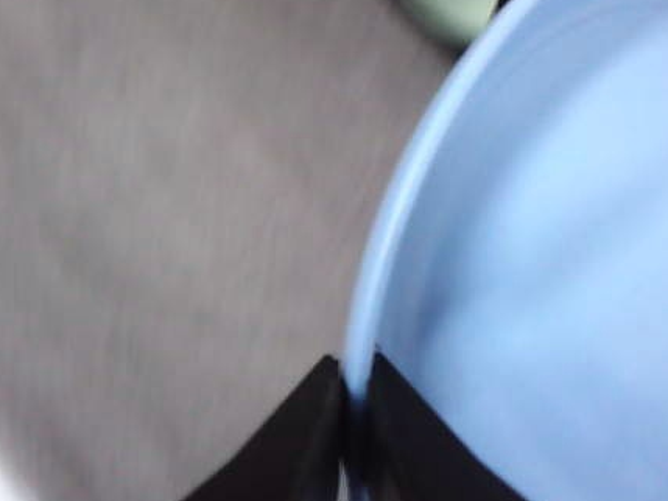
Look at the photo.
Q: What's the depth of the blue plate @ (618, 291) in this frame?
A: Around 17.9 cm.
Q: Depth of the spot at pixel (279, 27) from the viewer?
A: 38.0 cm, roughly.
Q: how far is the blue plate @ (618, 291) from the spot at pixel (220, 497) in real life
A: Straight line: 13.2 cm.
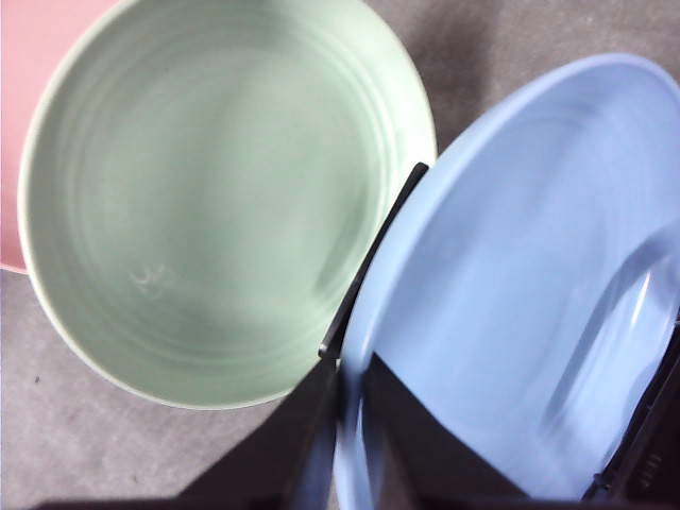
Q: What's the depth of the blue plate @ (531, 299) in this frame?
A: Around 19.7 cm.
Q: Depth of the green plate @ (214, 203) from the viewer?
A: 22.0 cm, roughly.
Q: how far is the green plate @ (214, 203) from the blue plate @ (531, 299) in real life
A: Straight line: 14.5 cm.
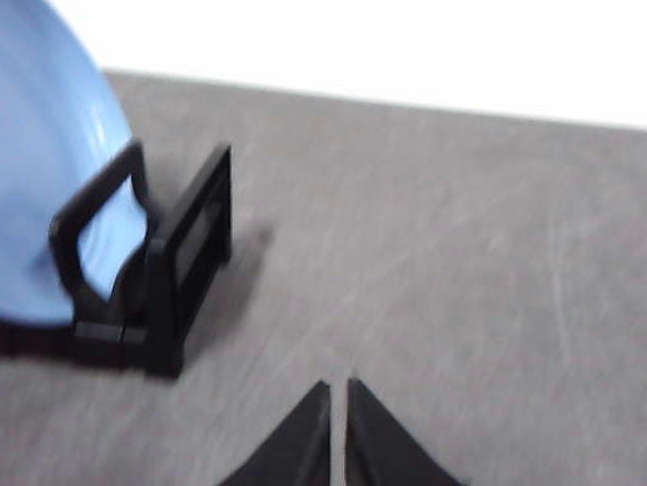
Q: What's the depth of the spot at pixel (643, 342) in this frame?
A: Around 34.0 cm.
Q: Depth of the blue plate @ (1, 153) from the viewer?
A: 30.6 cm, roughly.
Q: how far is the blue plate @ (1, 153) from the spot at pixel (143, 380) in real life
A: Straight line: 14.3 cm.
